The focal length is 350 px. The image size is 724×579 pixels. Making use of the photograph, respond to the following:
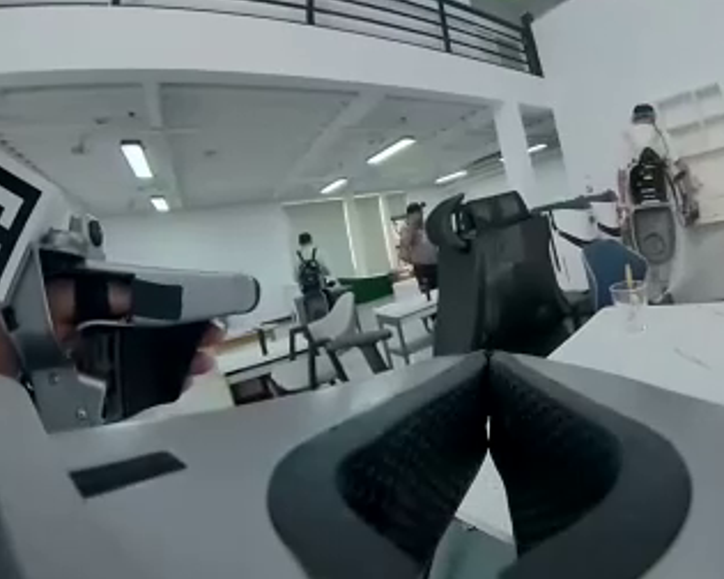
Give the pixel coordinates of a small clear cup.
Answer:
(633, 297)

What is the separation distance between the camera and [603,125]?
2770mm

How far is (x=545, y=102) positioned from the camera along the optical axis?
3.33m

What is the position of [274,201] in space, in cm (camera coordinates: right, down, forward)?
(-177.0, -166.3, 703.7)

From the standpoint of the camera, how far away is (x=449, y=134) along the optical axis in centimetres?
460.3

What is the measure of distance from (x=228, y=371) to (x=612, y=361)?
2249 mm

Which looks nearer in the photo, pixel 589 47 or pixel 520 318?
pixel 520 318

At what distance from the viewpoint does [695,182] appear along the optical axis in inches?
81.09

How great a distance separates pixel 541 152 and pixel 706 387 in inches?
244.76

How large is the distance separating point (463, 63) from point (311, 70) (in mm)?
1546

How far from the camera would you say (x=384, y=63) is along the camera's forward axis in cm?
255.1

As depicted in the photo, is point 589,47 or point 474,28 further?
point 474,28

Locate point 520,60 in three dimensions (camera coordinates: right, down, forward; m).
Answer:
(1.882, -2.912, 3.464)

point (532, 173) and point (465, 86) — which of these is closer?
point (465, 86)

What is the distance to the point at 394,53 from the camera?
255.8 centimetres

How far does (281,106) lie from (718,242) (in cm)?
379.4

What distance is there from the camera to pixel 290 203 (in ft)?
23.40

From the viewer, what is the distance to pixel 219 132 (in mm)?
3830
